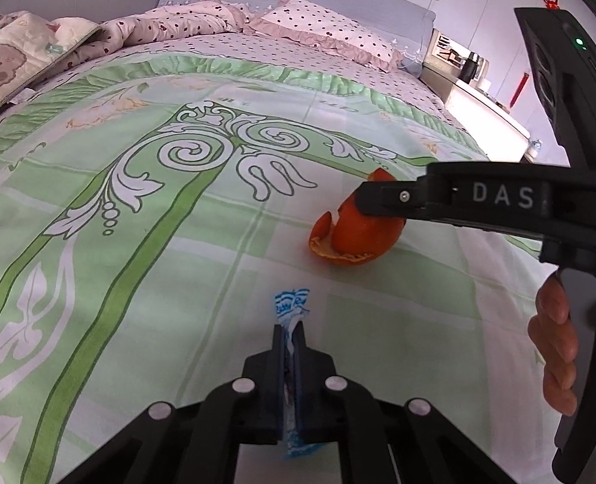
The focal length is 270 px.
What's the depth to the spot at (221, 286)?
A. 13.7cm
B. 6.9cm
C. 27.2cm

A

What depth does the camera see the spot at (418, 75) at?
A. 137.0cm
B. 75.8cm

A

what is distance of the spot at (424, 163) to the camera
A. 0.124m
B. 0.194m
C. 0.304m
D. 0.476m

C

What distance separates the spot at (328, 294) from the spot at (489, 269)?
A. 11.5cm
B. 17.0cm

B

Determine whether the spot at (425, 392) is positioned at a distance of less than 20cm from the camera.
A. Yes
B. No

A

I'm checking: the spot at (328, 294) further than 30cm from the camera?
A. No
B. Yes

A

